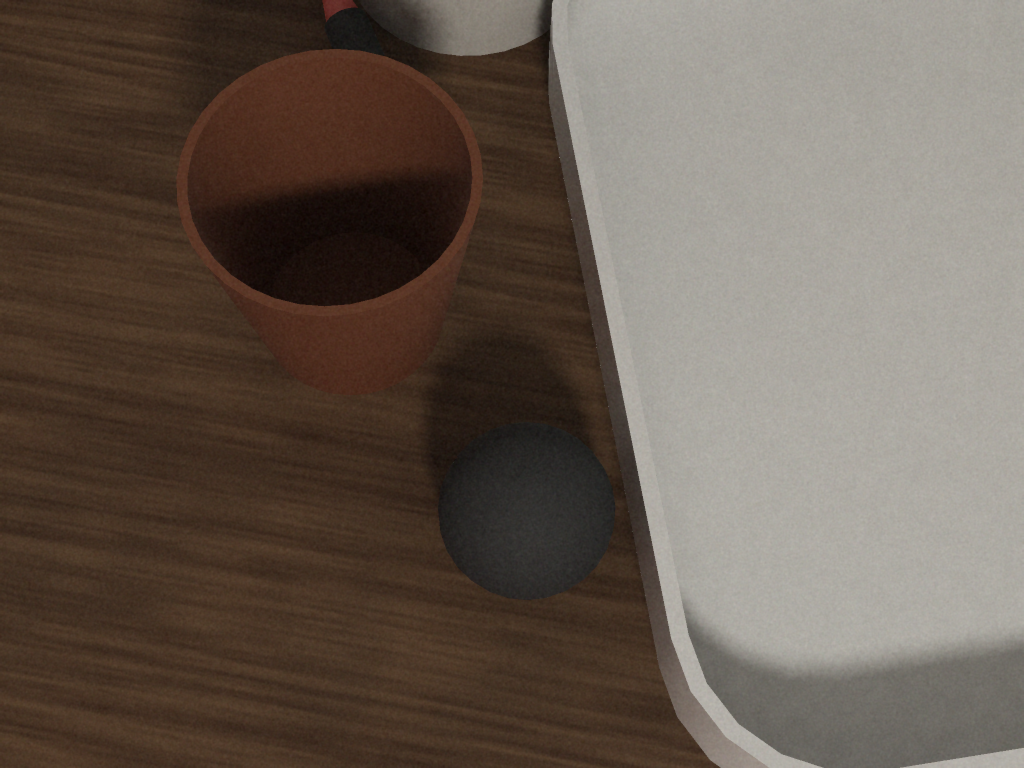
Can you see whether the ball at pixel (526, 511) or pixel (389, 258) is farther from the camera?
pixel (389, 258)
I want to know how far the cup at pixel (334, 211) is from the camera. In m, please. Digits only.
0.537
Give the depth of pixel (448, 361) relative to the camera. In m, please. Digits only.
0.535
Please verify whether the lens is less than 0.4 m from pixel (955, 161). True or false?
False.
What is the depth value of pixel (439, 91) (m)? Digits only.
0.473
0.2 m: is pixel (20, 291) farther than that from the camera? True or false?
True.
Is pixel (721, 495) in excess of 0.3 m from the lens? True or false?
True.
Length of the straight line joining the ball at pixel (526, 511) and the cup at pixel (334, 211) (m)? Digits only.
0.134
